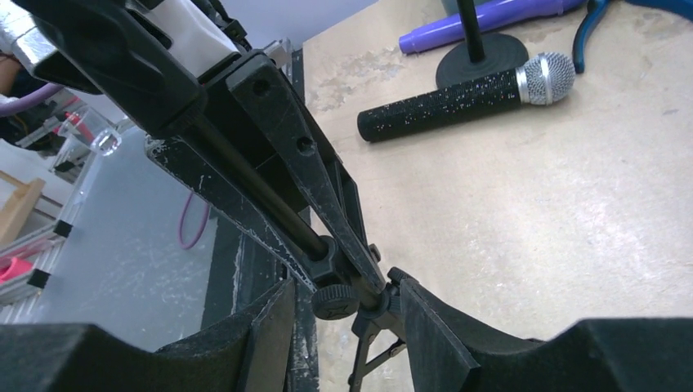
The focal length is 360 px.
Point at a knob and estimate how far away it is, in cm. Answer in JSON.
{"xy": [334, 300], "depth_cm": 15.8}
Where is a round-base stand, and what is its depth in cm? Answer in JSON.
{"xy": [477, 61], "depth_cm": 42.3}
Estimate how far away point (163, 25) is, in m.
0.14
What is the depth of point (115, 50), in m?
0.08
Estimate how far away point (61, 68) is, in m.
0.12
